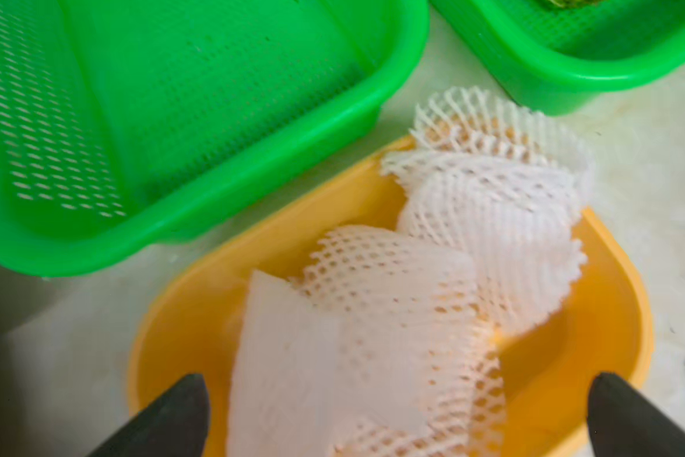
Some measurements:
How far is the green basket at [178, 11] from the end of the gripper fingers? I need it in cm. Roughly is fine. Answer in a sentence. The straight-line distance between the gripper tips and the green basket at [178, 11] is 38 cm.
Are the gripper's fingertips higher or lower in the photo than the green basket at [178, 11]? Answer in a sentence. The gripper's fingertips are lower in the photo.
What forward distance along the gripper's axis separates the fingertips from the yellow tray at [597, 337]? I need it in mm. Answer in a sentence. The along-axis distance from the fingertips to the yellow tray at [597, 337] works out to 88 mm.
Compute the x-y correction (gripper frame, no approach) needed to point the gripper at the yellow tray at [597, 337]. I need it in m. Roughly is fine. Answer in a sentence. The sideways and vertical offset from the gripper's axis to the yellow tray at [597, 337] is 0.11 m to the right and 0.08 m down.
